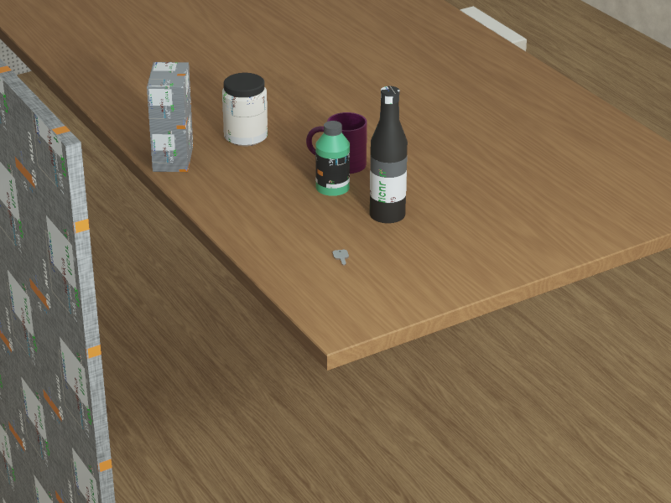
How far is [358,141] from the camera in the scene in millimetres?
2794

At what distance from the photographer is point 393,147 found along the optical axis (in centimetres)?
261.0

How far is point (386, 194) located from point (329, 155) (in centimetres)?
13.1

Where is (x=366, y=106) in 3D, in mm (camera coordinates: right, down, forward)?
(57, -272, 3036)

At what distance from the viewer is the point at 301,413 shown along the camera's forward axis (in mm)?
3647

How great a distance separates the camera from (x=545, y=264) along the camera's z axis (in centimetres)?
258.1

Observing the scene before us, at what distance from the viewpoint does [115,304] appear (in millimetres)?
4010

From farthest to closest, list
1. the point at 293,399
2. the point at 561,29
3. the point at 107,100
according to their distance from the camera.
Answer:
the point at 561,29
the point at 293,399
the point at 107,100

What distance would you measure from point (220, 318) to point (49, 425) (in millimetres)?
1576

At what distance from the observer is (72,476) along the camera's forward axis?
236.4cm

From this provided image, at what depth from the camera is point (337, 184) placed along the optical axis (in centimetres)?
274.9

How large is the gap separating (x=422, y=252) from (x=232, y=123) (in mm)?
479

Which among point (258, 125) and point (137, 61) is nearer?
point (258, 125)

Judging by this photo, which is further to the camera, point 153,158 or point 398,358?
point 398,358

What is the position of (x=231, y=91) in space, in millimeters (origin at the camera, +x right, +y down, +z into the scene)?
(-182, -281, 2850)

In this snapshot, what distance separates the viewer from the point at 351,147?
279.4cm

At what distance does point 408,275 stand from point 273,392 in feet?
4.005
